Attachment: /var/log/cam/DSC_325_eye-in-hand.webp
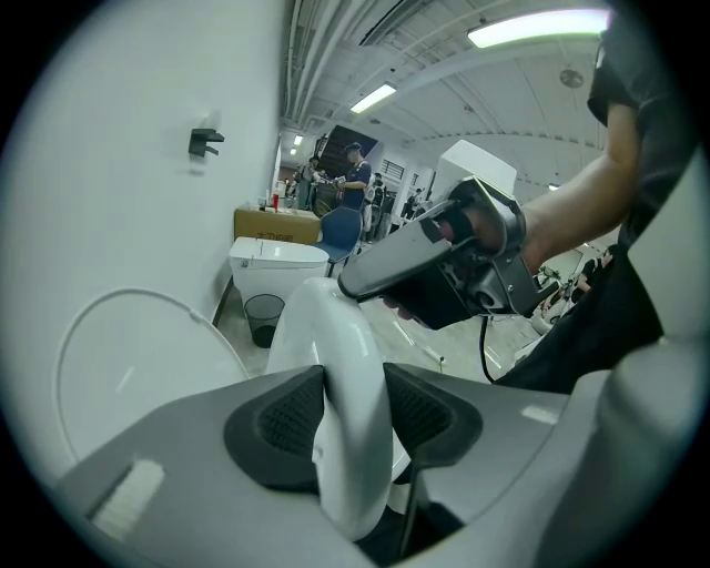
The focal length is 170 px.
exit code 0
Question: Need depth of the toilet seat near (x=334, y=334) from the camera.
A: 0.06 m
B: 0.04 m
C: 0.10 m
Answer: C

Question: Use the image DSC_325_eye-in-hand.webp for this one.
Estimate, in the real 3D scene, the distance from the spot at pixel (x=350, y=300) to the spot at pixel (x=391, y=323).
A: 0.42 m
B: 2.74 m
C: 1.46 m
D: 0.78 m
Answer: C

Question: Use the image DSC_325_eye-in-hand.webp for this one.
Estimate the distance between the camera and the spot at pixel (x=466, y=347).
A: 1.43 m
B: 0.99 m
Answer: A

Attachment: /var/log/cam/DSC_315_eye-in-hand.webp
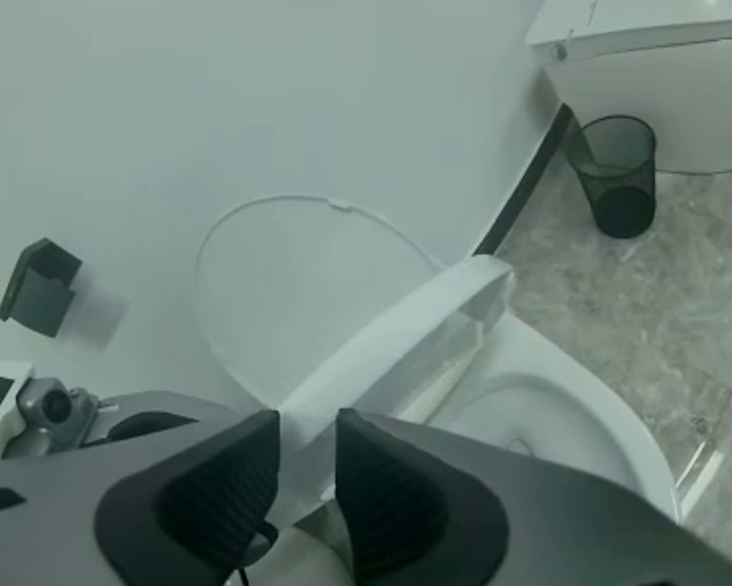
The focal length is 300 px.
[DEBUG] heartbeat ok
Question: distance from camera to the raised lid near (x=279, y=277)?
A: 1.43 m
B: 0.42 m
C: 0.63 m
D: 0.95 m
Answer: B

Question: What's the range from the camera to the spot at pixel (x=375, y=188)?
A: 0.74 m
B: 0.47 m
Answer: A

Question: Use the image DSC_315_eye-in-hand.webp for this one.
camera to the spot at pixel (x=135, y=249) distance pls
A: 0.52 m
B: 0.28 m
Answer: A

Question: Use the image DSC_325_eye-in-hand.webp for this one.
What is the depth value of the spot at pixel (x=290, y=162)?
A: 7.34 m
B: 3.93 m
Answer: B

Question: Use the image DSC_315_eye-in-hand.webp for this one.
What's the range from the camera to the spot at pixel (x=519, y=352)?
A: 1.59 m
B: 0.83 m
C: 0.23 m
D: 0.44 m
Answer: D

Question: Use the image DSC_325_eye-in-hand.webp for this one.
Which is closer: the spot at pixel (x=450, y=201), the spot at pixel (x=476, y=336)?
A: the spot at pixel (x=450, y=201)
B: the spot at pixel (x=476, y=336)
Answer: A

